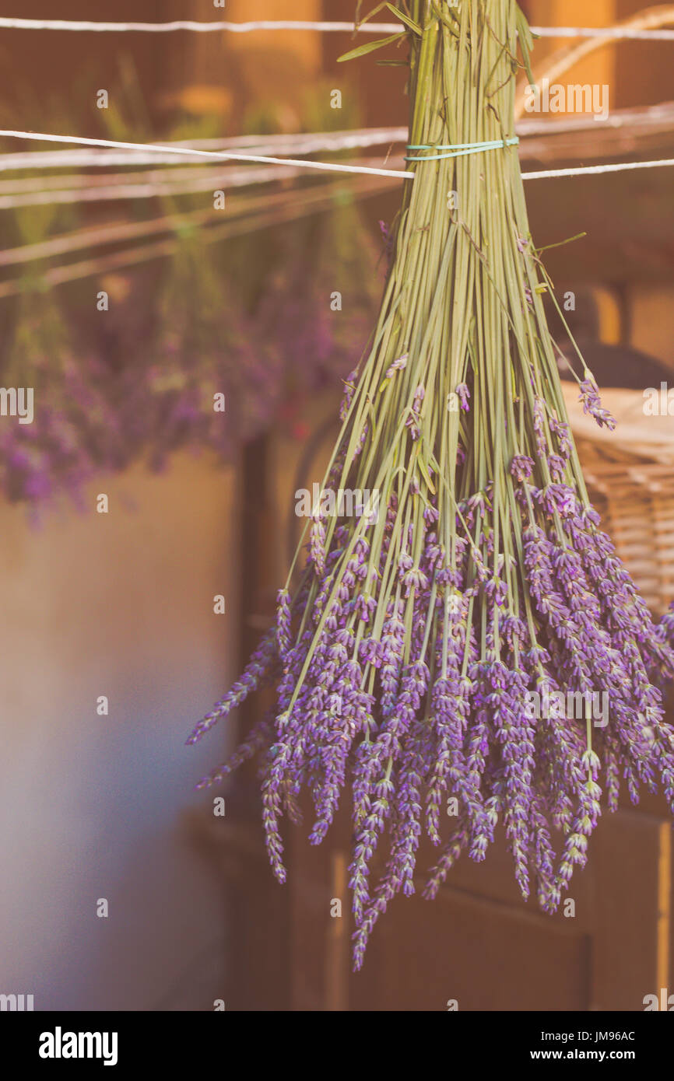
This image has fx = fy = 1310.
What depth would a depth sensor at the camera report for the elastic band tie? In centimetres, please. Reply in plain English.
In camera coordinates, the elastic band tie has a depth of 51.8 cm.
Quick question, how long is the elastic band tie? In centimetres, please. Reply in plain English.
The length of the elastic band tie is about 4.5 cm.
